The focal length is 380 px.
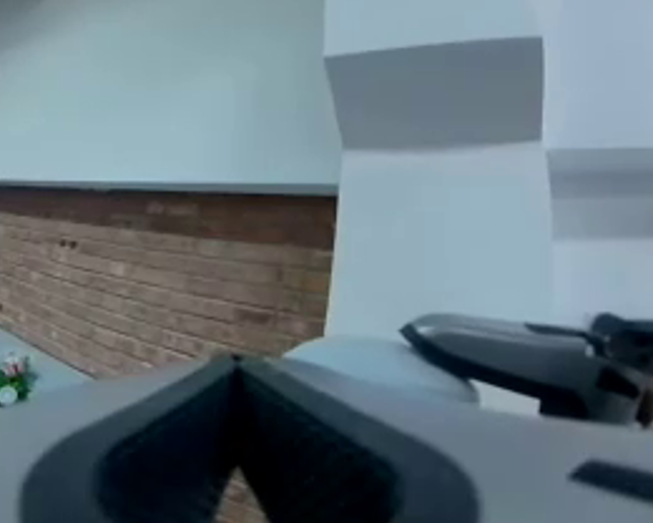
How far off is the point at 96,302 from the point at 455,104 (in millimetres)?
1235

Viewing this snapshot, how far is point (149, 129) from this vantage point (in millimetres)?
1026

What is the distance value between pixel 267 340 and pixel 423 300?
0.446 m

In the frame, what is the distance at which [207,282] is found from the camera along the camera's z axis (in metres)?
1.066

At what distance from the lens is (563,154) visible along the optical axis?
0.730 metres

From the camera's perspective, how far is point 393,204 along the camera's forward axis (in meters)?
0.757

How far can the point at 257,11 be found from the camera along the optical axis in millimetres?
969

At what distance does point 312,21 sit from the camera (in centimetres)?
91.2

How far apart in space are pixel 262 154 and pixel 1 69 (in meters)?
1.915

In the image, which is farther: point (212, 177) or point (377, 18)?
point (212, 177)

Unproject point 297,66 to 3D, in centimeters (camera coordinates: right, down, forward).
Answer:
(-6.2, -50.8, 90.8)

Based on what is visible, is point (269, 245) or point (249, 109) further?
point (269, 245)

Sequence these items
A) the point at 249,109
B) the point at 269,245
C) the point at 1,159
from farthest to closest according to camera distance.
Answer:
1. the point at 1,159
2. the point at 269,245
3. the point at 249,109

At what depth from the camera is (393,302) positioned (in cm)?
73.5

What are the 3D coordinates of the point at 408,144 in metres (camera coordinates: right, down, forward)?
(0.173, -0.233, 0.760)

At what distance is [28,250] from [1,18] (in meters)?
1.856

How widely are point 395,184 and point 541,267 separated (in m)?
0.310

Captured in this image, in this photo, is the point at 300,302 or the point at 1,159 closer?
the point at 300,302

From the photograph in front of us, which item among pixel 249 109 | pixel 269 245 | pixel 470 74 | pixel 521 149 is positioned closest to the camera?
pixel 470 74

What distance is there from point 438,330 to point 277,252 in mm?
868

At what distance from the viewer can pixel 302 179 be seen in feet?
2.851

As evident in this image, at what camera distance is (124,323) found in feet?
3.705

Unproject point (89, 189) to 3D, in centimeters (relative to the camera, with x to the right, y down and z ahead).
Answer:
(-91.3, -24.9, 126.2)
